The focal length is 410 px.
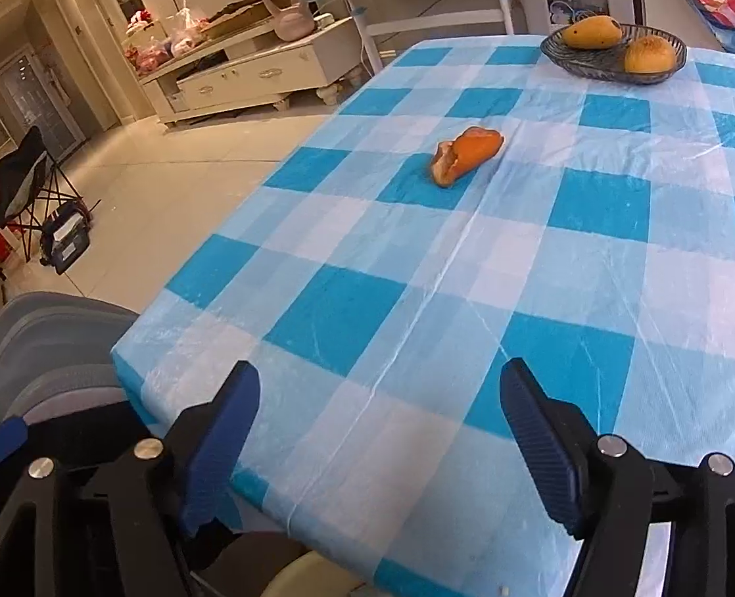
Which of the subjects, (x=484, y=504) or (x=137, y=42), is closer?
(x=484, y=504)

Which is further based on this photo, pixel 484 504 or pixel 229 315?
pixel 229 315

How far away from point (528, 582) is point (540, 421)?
0.061 meters

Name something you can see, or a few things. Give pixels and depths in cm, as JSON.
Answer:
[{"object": "worktop", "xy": [578, 231], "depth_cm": 17.9}]

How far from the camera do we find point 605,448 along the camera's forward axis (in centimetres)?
7.1

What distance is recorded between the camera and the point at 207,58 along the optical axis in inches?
68.28

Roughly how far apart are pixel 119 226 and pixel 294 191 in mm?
1676

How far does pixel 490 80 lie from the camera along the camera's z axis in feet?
1.024

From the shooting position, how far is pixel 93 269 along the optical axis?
1.389 metres

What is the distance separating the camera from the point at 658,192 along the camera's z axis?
0.174 meters

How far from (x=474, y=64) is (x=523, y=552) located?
1.318ft

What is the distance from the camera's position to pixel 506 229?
7.69 inches

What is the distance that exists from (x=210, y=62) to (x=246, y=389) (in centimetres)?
218.6

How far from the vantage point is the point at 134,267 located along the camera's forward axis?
1.249m

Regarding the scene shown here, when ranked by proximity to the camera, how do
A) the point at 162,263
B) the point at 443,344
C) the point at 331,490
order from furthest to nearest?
the point at 162,263, the point at 443,344, the point at 331,490

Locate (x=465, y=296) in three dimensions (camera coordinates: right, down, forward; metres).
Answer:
(0.044, -0.001, 0.177)

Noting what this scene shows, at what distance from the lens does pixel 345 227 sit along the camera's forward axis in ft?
0.777

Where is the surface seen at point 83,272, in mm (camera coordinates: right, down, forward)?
(-1211, -83, 1416)
